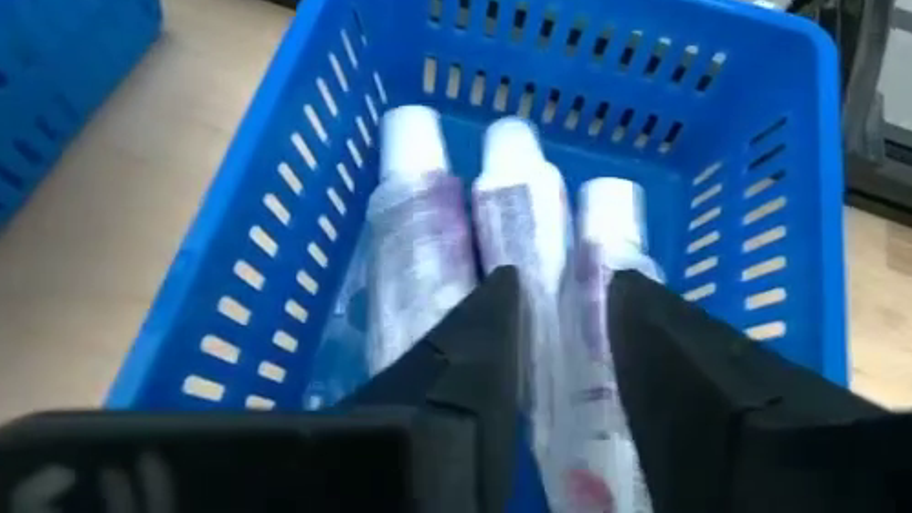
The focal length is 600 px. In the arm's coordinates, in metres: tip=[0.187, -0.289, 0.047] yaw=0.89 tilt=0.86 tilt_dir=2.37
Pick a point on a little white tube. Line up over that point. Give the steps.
Little white tube: at (545, 251)
Where the gripper would land: (542, 315)
Error right in the picture ≈ 0.001 m
Error up in the picture ≈ 0.015 m
Picture right, in the arm's axes = (cos(yaw), sin(yaw)) = (cos(0.89), sin(0.89)) = (0.629, 0.777)
Picture up, in the arm's axes = (-sin(yaw), cos(yaw)) = (-0.777, 0.629)
Move = error right × picture right + error up × picture up = 0.001 × (0.629, 0.777) + 0.015 × (-0.777, 0.629) = (-0.011, 0.010) m
Target = tip + move = (0.187, -0.289) + (-0.011, 0.010) = (0.176, -0.279) m
Length of the move = √((-0.011)² + 0.010²) = 0.015 m
Lined up before moving (within 0.02 m)? 0.015 < 0.02, so yes
